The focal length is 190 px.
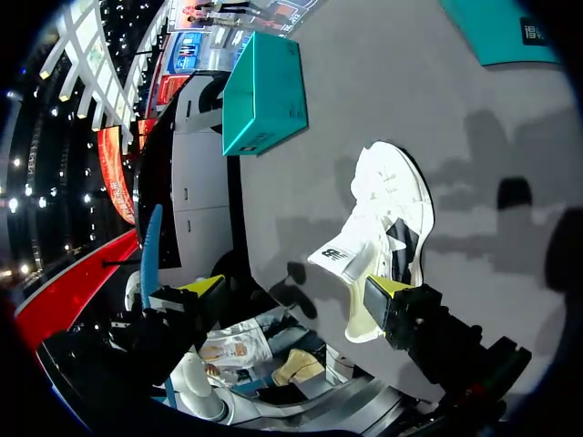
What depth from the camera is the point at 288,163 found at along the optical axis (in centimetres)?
55.1

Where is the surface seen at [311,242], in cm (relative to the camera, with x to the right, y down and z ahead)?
(3.9, 8.6, 49.8)

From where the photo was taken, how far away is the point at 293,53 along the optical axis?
1.354ft

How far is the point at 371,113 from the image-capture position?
0.950 ft

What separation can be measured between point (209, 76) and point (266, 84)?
9.438 ft

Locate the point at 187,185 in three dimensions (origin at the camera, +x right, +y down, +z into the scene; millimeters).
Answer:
(-1432, -322, 2249)

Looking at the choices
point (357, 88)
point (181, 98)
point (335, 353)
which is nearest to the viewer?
point (357, 88)

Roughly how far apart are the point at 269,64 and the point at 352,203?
391 millimetres

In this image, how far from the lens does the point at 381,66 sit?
0.796ft

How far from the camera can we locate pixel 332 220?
41.8cm

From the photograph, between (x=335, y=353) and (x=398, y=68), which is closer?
(x=398, y=68)

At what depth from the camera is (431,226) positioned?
218 millimetres

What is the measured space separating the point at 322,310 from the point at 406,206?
0.40 m

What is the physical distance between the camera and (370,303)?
9.4cm

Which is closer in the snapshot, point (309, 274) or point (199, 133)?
point (309, 274)

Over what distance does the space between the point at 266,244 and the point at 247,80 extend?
65.7 centimetres

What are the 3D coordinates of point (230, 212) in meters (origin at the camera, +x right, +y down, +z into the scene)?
(-0.900, 0.040, 2.574)

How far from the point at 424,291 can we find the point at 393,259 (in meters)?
0.15

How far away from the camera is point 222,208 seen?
8.259ft

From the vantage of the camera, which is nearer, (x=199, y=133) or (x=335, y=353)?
(x=335, y=353)

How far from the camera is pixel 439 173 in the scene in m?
0.21

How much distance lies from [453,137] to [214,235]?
8.770 feet

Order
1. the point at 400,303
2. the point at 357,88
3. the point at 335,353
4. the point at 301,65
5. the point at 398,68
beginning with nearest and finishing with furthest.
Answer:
the point at 400,303, the point at 398,68, the point at 357,88, the point at 301,65, the point at 335,353
